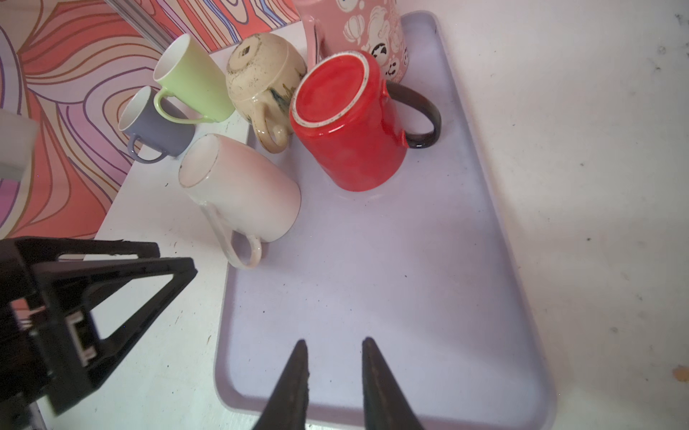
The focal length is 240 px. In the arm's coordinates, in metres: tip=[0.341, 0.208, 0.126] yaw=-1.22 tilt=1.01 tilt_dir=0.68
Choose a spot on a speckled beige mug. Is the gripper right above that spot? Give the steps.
Speckled beige mug: at (266, 66)
Spot straight below the gripper: (394, 345)
Error right in the image ≈ -0.086 m
Error up in the image ≈ 0.251 m
Image right, in the arm's axes = (cos(yaw), sin(yaw)) = (cos(-1.22), sin(-1.22)) = (0.344, -0.939)
Image up, in the arm's axes = (-sin(yaw), cos(yaw)) = (0.939, 0.344)
Move = error right × image right + error up × image up = -0.086 × (0.344, -0.939) + 0.251 × (0.939, 0.344) = (0.206, 0.167) m
Target = tip + move = (0.341, 0.208) + (0.206, 0.167) = (0.547, 0.375) m
Distance to move = √(0.206² + 0.167²) = 0.265 m
Lined up (within 0.02 m)? 0.265 ≥ 0.02, so no
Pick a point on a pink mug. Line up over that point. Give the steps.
Pink mug: at (343, 24)
Spot straight below the gripper: (394, 345)
Error right in the image ≈ 0.007 m, ignoring height (the point only appears left of the landing spot because of the viewpoint)
Error up in the image ≈ 0.231 m
Image right, in the arm's axes = (cos(yaw), sin(yaw)) = (cos(-1.22), sin(-1.22)) = (0.344, -0.939)
Image up, in the arm's axes = (-sin(yaw), cos(yaw)) = (0.939, 0.344)
Move = error right × image right + error up × image up = 0.007 × (0.344, -0.939) + 0.231 × (0.939, 0.344) = (0.219, 0.073) m
Target = tip + move = (0.341, 0.208) + (0.219, 0.073) = (0.560, 0.281) m
Distance to move = √(0.219² + 0.073²) = 0.231 m
Lined up before moving (within 0.02 m)? 0.231 ≥ 0.02, so no
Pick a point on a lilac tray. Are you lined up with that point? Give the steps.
Lilac tray: at (388, 264)
Spot straight below the gripper: (394, 345)
Error right in the image ≈ 0.002 m
Error up in the image ≈ 0.057 m
Image right, in the arm's axes = (cos(yaw), sin(yaw)) = (cos(-1.22), sin(-1.22)) = (0.344, -0.939)
Image up, in the arm's axes = (-sin(yaw), cos(yaw)) = (0.939, 0.344)
Move = error right × image right + error up × image up = 0.002 × (0.344, -0.939) + 0.057 × (0.939, 0.344) = (0.054, 0.018) m
Target = tip + move = (0.341, 0.208) + (0.054, 0.018) = (0.395, 0.226) m
Distance to move = √(0.054² + 0.018²) = 0.057 m
Lined up (within 0.02 m)? 0.057 ≥ 0.02, so no
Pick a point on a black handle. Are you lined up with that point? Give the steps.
Black handle: at (400, 93)
Spot straight below the gripper: (394, 345)
Error right in the image ≈ 0.040 m
Error up in the image ≈ 0.157 m
Image right, in the arm's axes = (cos(yaw), sin(yaw)) = (cos(-1.22), sin(-1.22)) = (0.344, -0.939)
Image up, in the arm's axes = (-sin(yaw), cos(yaw)) = (0.939, 0.344)
Move = error right × image right + error up × image up = 0.040 × (0.344, -0.939) + 0.157 × (0.939, 0.344) = (0.161, 0.016) m
Target = tip + move = (0.341, 0.208) + (0.161, 0.016) = (0.502, 0.224) m
Distance to move = √(0.161² + 0.016²) = 0.162 m
Lined up (within 0.02 m)? 0.162 ≥ 0.02, so no
